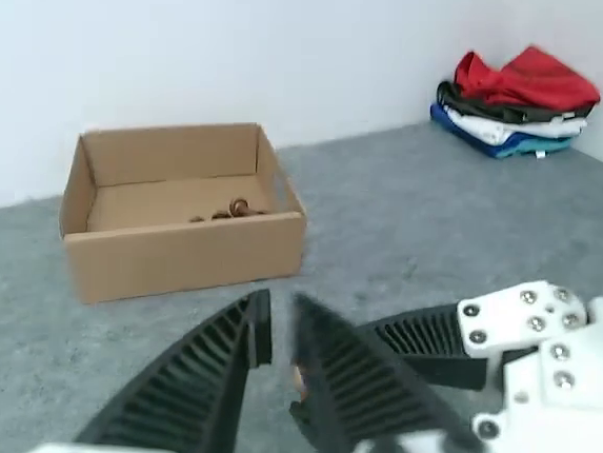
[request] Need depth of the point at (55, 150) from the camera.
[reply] Approximately 19.1 in.
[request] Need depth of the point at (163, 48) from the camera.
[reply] Approximately 19.2 in.
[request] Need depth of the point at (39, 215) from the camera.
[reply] Approximately 18.8 in.
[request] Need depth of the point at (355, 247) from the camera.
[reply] Approximately 18.8 in.
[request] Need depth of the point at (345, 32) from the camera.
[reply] Approximately 23.0 in.
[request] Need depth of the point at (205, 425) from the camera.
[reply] Approximately 3.2 in.
